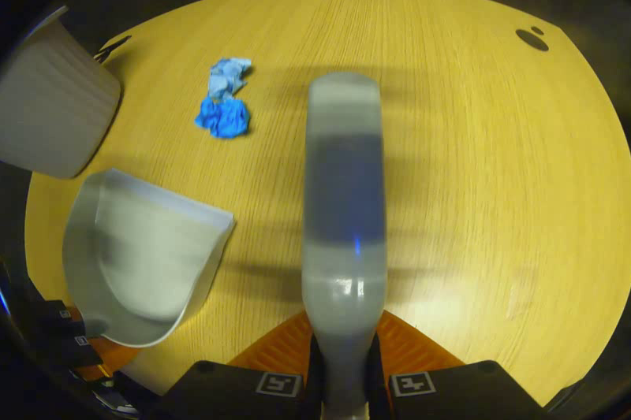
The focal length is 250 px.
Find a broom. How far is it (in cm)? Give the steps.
Location: (342, 195)
Endpoints: (302, 275), (386, 275)
Size in pixels = 386 - 302 = 84 px
Physical size ≈ 3.7 cm
Depth = focal length · physical size / size in pixels = 250 · 3.7 / 84 = 11.0 cm
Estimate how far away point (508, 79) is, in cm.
20.9
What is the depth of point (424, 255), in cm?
18.1
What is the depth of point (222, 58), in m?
0.230
